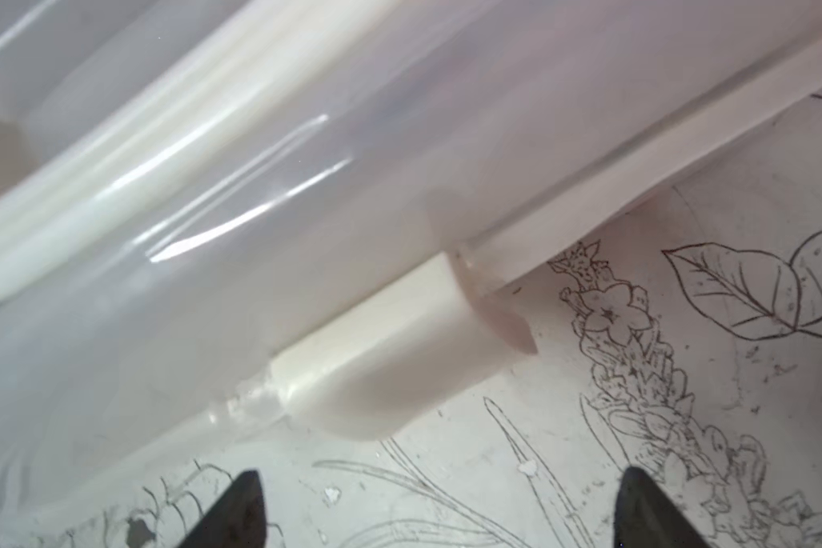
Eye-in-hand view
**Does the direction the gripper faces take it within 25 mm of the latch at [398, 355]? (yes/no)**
Yes

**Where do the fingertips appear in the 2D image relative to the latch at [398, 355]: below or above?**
Below

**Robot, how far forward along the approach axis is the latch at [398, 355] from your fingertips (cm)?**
2.5

